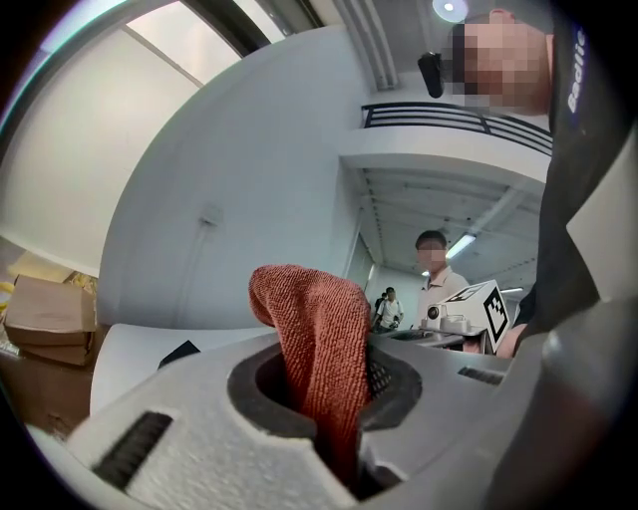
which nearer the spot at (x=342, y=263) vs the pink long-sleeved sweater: not in view
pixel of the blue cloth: blue cloth not found
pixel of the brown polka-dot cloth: can't see any brown polka-dot cloth
